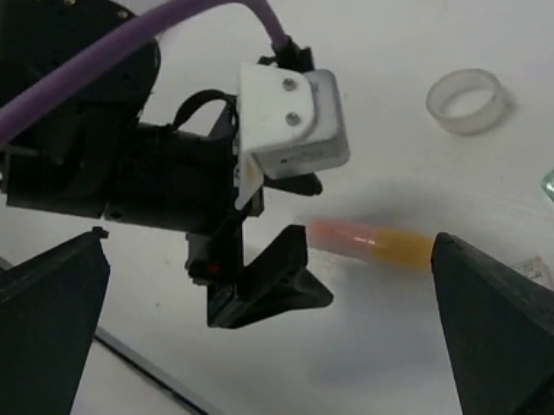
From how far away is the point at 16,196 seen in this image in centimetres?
27.4

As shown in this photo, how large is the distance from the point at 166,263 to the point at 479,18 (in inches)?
13.65

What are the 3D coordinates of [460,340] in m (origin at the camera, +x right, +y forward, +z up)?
(0.041, 0.126, -0.029)

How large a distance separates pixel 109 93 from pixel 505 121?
0.978 ft

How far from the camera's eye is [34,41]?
0.210 m

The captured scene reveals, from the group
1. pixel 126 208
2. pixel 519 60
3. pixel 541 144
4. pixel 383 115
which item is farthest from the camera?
pixel 383 115

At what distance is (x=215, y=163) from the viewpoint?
30.2 centimetres

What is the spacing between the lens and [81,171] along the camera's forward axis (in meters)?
0.263

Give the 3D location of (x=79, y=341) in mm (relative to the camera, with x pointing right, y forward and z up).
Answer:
(-46, 134, -31)

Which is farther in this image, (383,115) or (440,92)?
(383,115)

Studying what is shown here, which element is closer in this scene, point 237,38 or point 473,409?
point 473,409

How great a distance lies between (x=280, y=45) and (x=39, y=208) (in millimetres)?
142

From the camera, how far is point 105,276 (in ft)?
0.504

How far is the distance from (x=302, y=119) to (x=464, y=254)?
0.421 ft

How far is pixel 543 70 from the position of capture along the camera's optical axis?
0.405m

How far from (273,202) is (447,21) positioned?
212mm

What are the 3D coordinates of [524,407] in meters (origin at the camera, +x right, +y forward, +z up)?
(0.040, 0.092, -0.032)

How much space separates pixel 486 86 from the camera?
1.378ft

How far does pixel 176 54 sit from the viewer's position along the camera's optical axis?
2.087 ft

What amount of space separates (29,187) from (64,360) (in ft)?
0.547

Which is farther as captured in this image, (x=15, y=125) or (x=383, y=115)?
(x=383, y=115)

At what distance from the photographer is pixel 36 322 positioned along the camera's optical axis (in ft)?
0.367

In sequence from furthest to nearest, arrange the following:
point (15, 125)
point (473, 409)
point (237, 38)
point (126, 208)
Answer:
point (237, 38), point (126, 208), point (15, 125), point (473, 409)
